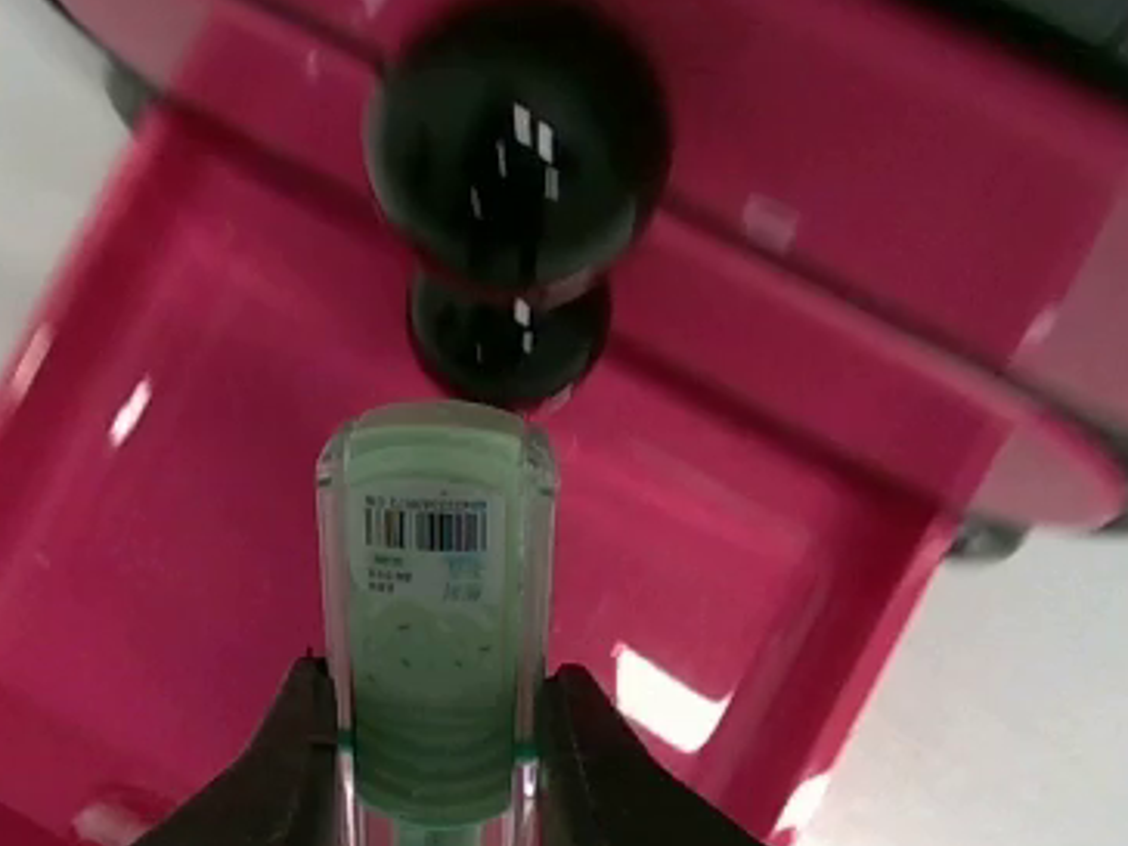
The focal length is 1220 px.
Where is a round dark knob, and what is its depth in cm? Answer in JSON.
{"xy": [522, 122], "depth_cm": 11.0}
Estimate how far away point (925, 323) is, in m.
0.135
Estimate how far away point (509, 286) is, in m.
0.122
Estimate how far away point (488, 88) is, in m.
0.111
